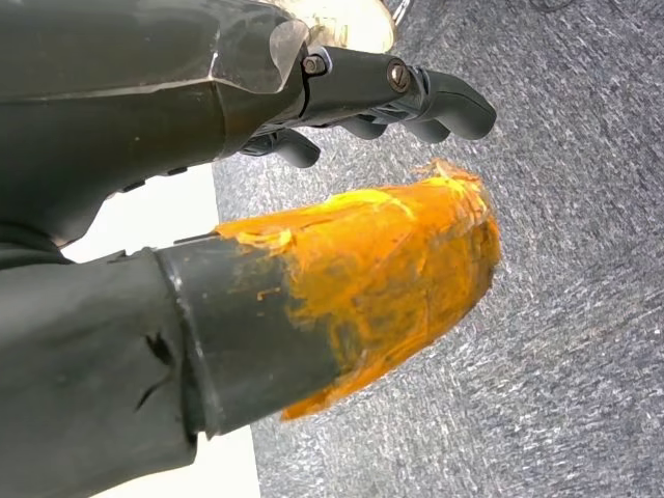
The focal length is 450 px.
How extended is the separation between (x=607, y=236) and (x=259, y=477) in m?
1.009

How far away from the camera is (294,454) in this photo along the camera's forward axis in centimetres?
100.8

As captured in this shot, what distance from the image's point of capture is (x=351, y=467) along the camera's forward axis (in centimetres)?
83.9

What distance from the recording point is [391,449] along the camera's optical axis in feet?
2.476

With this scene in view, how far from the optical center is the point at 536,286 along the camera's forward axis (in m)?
0.558

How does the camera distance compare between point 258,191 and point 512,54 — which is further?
point 258,191

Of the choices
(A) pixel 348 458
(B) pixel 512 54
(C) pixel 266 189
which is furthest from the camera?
(C) pixel 266 189

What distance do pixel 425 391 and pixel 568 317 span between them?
0.882 feet

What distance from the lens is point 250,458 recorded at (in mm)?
1164

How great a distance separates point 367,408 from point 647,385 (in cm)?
47.9

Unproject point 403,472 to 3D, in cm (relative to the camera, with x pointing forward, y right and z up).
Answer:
(73.0, 11.9, -37.2)

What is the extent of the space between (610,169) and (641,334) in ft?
0.618

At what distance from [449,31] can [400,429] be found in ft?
2.156

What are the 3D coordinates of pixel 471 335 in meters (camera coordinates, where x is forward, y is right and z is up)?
(0.638, 0.204, -0.127)

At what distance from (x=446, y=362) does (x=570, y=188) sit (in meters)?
0.312

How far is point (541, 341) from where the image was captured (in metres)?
0.548

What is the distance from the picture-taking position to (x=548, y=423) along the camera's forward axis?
0.532m

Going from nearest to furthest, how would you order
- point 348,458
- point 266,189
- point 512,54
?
point 512,54 → point 348,458 → point 266,189

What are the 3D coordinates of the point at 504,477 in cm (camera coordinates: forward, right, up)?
(57.6, 23.2, -30.7)

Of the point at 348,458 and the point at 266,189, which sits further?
the point at 266,189

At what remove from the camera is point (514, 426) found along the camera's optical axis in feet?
1.874

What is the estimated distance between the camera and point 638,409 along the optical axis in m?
0.449
